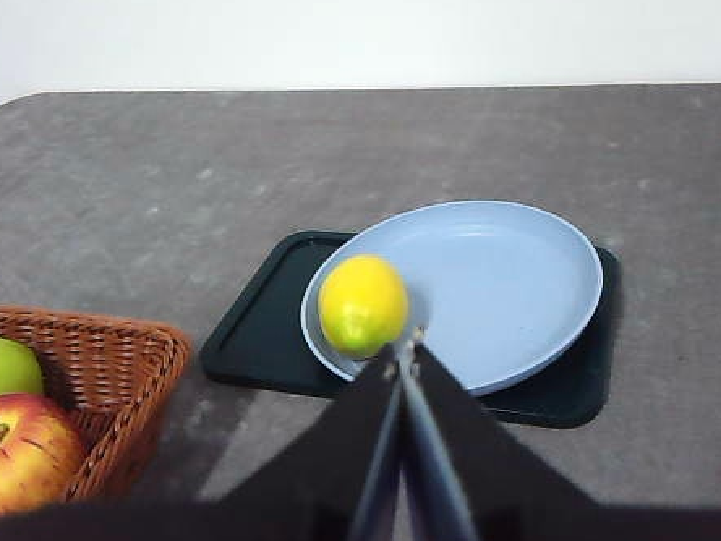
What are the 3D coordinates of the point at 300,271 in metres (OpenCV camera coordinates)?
(-0.046, 0.000, 0.566)

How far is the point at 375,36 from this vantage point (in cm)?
79.6

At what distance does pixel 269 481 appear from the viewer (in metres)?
0.085

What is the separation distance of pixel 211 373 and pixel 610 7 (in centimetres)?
51.3

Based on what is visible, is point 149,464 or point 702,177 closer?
point 149,464

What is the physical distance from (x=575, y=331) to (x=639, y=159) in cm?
25.8

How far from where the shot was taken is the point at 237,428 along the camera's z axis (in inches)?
18.03

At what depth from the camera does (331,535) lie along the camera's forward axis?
70 mm

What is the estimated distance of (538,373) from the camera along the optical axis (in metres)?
0.436

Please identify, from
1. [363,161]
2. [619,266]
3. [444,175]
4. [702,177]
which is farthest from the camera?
[363,161]

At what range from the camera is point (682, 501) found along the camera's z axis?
363 mm

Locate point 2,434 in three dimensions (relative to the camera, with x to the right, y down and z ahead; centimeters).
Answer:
(-17.9, 8.2, 38.5)

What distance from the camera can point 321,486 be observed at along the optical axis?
0.084 metres

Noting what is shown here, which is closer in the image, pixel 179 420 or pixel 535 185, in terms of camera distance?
pixel 179 420

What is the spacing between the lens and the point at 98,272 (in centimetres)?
62.3

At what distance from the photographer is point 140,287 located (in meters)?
0.594

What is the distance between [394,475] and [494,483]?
0.033 metres

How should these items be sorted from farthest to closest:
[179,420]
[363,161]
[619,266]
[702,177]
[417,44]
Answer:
1. [417,44]
2. [363,161]
3. [702,177]
4. [619,266]
5. [179,420]

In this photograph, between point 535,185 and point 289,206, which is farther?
point 289,206

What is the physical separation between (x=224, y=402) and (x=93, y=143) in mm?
480

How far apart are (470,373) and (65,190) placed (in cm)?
50.2

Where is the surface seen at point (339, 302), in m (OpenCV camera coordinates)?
(-0.013, 0.019, 0.444)

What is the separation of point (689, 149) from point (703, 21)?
15.4 cm
